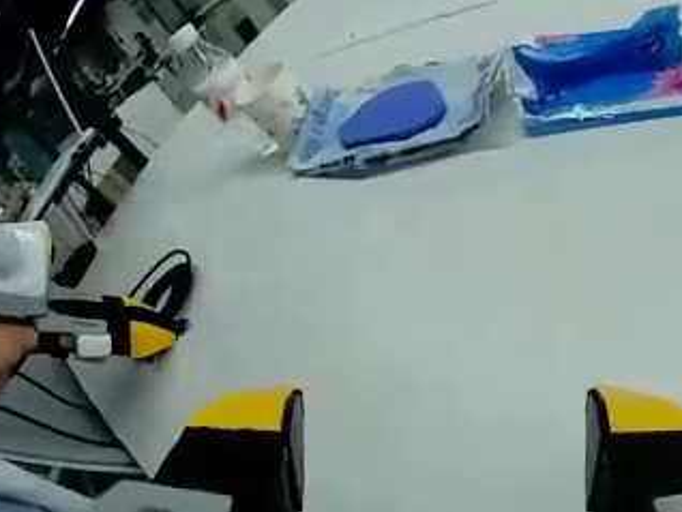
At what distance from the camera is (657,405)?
0.254ft

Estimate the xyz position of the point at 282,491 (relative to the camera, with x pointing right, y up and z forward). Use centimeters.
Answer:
(-1.3, -4.6, 7.9)

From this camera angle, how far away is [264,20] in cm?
416.9

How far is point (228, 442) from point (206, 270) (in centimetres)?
37.0

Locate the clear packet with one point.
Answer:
[393, 114]

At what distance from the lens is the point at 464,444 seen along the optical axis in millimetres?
192

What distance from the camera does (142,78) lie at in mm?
4999

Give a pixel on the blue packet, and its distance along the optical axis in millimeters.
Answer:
(605,69), 247 millimeters

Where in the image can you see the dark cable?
[166,268]

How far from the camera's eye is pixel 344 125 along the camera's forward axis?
416 millimetres

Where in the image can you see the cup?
(269, 97)

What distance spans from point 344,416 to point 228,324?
0.508 ft

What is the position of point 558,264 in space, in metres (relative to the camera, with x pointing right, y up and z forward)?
(0.110, -0.007, 0.213)

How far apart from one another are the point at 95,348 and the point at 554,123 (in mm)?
396

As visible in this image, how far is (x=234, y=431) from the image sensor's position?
0.091 meters

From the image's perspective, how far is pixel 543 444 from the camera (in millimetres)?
169

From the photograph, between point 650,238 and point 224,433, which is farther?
point 650,238

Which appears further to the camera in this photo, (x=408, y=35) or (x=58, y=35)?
(x=58, y=35)

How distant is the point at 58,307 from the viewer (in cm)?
34.6

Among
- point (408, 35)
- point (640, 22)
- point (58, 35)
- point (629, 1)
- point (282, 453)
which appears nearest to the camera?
point (282, 453)

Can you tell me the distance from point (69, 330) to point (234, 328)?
0.147 m
